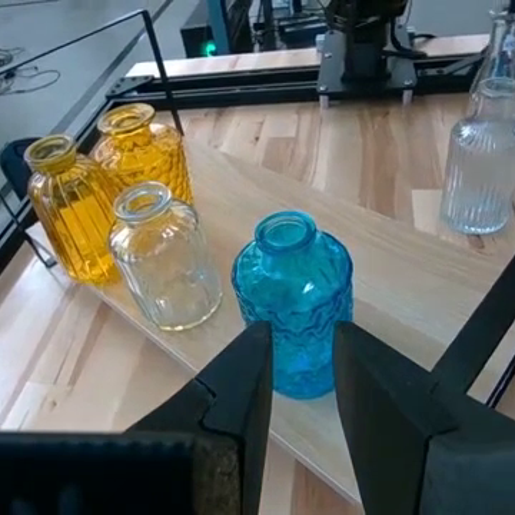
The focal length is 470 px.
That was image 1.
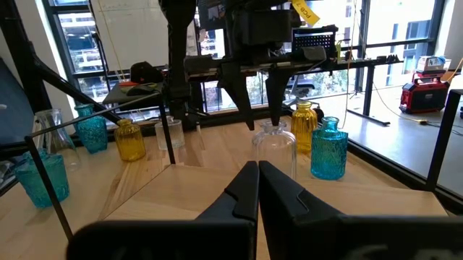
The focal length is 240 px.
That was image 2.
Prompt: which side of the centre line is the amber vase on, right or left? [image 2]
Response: right

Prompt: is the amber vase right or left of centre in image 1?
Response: left

